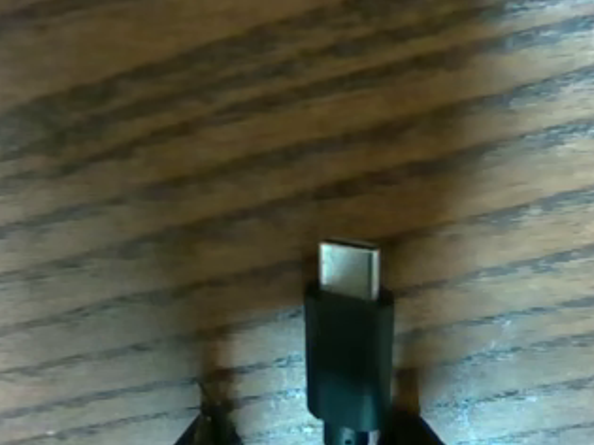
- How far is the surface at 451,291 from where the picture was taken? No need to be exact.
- The surface at 451,291 sits about 3 in away.
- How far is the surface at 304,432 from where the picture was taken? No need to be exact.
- The surface at 304,432 sits about 4 in away.
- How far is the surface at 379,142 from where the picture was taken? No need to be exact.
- The surface at 379,142 sits about 3 in away.
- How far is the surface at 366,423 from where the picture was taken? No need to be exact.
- The surface at 366,423 sits about 3 in away.
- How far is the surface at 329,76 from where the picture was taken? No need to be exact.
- The surface at 329,76 sits about 3 in away.
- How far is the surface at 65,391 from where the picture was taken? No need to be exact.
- The surface at 65,391 sits about 4 in away.
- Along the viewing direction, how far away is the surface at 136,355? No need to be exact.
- 4 in, roughly.
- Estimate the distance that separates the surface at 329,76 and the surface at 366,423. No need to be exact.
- That's roughly 2 in.
